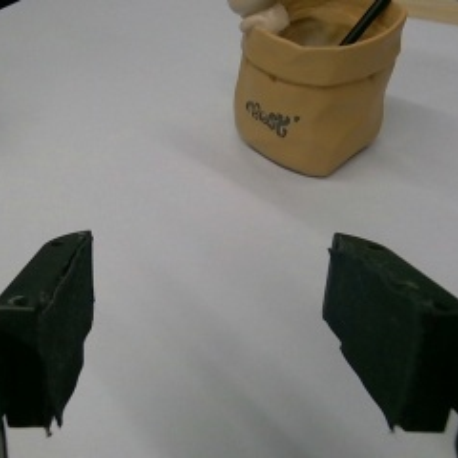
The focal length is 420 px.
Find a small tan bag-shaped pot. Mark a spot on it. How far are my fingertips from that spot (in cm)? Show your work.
Where the fingertips would meet: at (202, 253), depth ≈ 11.2 cm
Small tan bag-shaped pot: at (317, 88), depth ≈ 19.7 cm
Forward = object depth − fingertip depth = 19.7 − 11.2 = 8.5 cm
Right of the fingertips ≈ 6.2 cm
Down from the fingertips ≈ -7.3 cm
Total distance = √(forward² + right² + down²) = √(8.5² + 6.2² + (-7.3)²) = 12.8 cm
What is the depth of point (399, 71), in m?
0.293
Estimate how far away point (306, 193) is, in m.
0.227
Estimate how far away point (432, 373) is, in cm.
6.8
